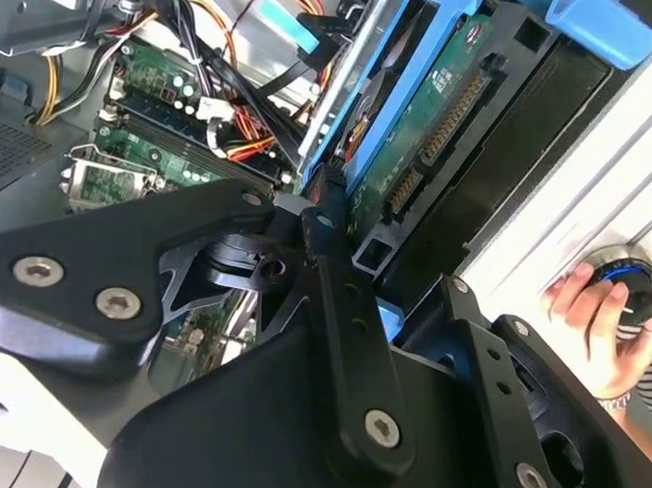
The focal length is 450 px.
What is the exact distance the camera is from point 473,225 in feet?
0.38

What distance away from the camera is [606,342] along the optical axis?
396mm

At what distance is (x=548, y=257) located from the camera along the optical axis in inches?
17.02

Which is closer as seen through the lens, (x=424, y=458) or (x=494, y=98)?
(x=424, y=458)

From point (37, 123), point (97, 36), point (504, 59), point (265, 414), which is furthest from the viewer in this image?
point (37, 123)

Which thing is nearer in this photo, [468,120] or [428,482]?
[428,482]

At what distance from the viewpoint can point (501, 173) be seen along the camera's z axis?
10.9 cm

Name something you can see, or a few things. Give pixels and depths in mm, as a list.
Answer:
- round black knob (629, 278): 399 mm

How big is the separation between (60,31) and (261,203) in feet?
0.70

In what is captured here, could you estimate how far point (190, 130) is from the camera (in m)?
0.34

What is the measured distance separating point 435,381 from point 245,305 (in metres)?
0.30

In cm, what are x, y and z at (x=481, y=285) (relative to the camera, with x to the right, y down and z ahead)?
(16.0, 4.3, 45.4)

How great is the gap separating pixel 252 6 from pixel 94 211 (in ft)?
0.98

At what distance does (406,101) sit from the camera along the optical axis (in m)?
0.14

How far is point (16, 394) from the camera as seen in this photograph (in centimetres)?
6.4

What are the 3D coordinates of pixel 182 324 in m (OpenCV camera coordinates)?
(-0.146, 0.082, 0.458)

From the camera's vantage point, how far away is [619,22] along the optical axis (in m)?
0.09

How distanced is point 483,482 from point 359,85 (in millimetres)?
173
